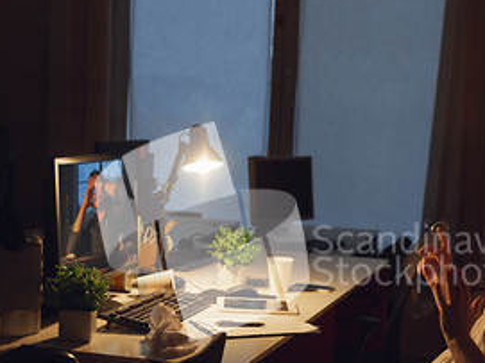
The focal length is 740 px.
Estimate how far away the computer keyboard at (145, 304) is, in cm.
225.0
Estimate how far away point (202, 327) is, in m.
2.123
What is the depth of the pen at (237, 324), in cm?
218.8
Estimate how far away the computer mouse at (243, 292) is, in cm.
255.3
